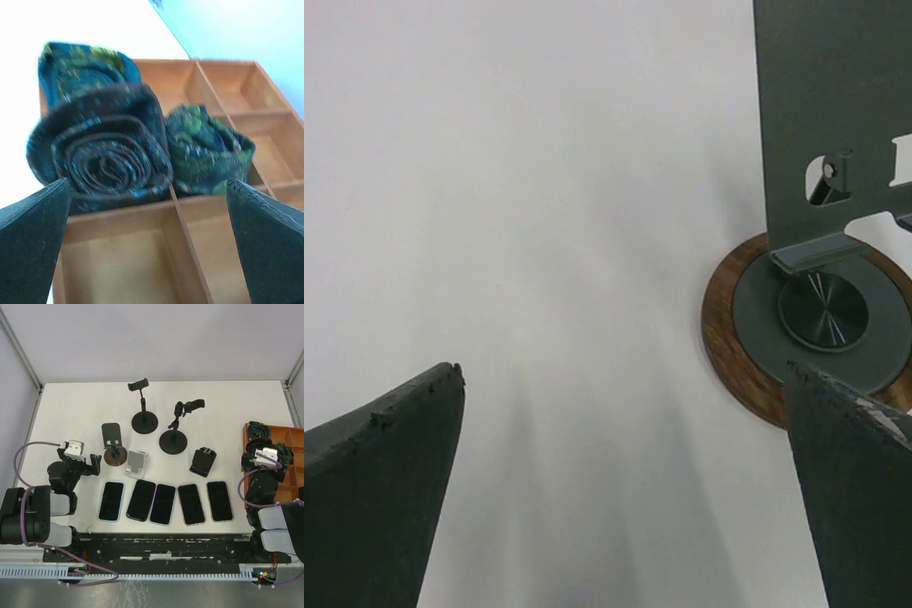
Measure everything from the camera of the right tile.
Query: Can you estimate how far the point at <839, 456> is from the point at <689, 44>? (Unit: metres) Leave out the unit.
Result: 0.275
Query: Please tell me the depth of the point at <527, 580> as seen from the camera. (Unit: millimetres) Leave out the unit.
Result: 182
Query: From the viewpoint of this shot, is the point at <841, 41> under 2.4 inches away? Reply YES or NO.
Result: NO
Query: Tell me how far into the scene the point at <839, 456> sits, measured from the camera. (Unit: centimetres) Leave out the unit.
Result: 10.8
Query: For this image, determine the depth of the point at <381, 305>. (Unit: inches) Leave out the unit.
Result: 9.3
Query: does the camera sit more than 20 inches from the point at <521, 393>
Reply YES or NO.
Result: NO
